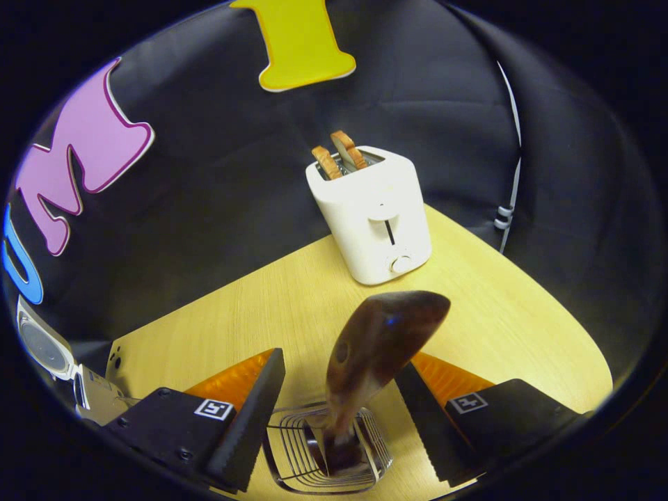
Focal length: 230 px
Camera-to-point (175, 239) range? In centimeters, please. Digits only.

31.7

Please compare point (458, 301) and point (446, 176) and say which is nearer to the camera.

point (458, 301)

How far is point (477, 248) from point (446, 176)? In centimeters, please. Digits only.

19.5

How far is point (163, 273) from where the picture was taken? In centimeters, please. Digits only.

34.7

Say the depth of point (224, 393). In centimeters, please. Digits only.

7.6

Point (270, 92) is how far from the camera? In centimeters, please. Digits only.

23.2

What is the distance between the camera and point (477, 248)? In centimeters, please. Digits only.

27.6

